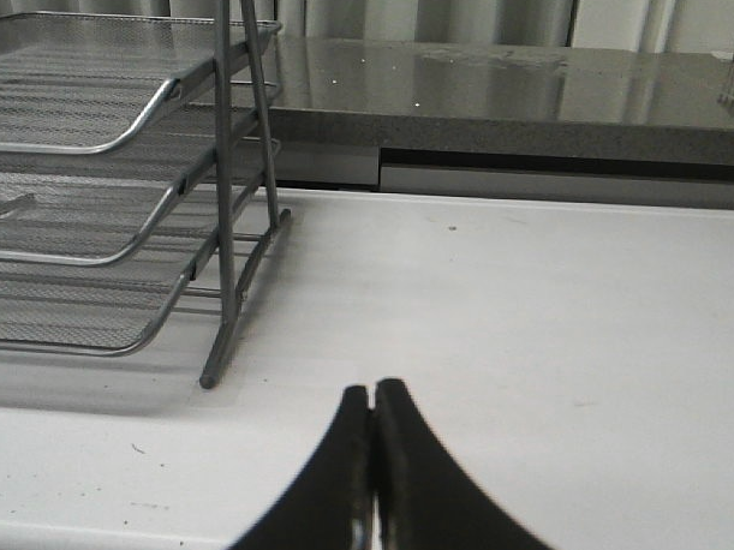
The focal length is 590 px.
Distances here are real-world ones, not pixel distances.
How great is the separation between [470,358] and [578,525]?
0.139m

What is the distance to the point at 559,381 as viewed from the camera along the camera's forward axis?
402mm

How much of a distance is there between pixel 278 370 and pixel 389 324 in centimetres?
9.8

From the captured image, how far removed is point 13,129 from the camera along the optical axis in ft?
1.099

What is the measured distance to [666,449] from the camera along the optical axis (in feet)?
1.148

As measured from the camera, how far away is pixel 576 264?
548 mm

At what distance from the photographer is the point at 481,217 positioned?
63.2 cm

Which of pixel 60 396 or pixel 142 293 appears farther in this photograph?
pixel 142 293

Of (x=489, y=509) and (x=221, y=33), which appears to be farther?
(x=221, y=33)

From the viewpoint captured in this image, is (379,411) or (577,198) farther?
(577,198)

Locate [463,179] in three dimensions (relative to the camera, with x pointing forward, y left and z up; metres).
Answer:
(0.676, -0.110, 0.109)

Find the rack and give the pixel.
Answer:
(109, 172)

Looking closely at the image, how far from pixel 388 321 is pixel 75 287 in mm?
247

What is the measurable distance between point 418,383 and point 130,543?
0.627 ft

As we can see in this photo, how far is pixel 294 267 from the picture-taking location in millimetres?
533

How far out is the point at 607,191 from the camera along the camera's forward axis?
668 millimetres

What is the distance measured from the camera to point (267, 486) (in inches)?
12.59

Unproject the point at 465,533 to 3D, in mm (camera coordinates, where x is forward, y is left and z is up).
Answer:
(65, -11, -28)
